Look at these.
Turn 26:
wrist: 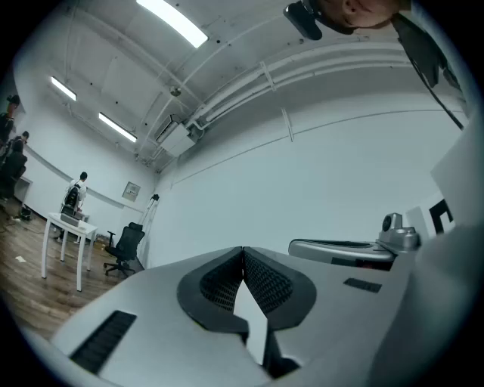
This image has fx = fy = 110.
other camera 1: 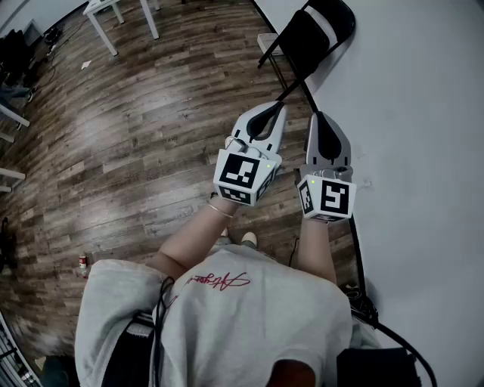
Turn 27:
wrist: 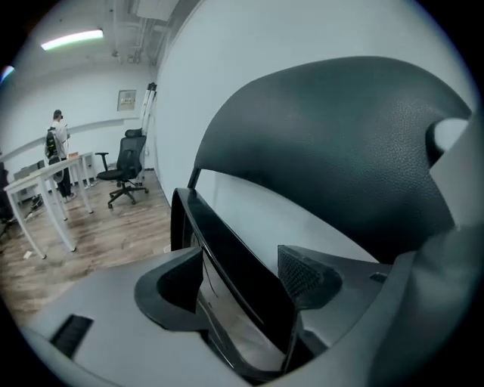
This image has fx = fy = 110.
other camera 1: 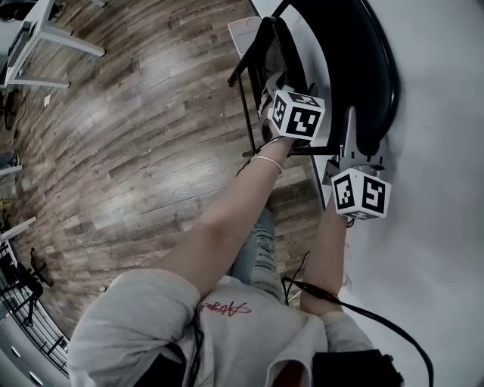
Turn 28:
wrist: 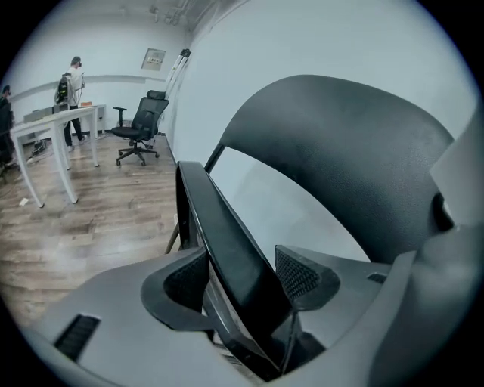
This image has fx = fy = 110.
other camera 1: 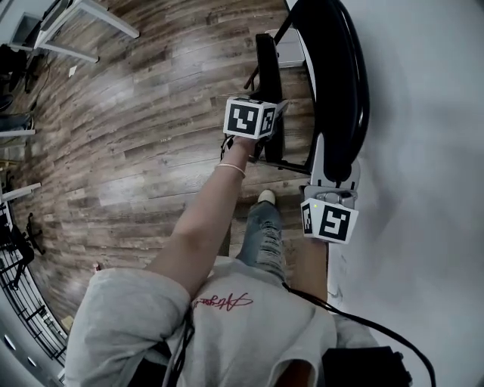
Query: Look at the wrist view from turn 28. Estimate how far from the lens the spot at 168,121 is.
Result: Around 2280 mm.
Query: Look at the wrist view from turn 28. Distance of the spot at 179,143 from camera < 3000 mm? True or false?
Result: True.
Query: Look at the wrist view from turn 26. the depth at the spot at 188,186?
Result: Around 1942 mm.
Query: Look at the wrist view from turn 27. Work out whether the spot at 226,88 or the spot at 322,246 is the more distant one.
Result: The spot at 226,88.
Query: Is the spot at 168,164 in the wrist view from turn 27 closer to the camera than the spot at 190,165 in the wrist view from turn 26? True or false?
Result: True.
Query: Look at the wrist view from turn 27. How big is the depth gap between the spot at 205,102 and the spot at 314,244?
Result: Around 152 mm.
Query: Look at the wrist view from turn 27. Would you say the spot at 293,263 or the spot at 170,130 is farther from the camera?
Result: The spot at 170,130.
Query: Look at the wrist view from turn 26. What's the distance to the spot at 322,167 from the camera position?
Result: Around 807 mm.
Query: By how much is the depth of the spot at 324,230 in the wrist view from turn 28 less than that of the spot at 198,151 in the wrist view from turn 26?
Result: 2054 mm.
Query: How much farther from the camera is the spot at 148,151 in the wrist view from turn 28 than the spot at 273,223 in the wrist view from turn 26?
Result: 603 mm.
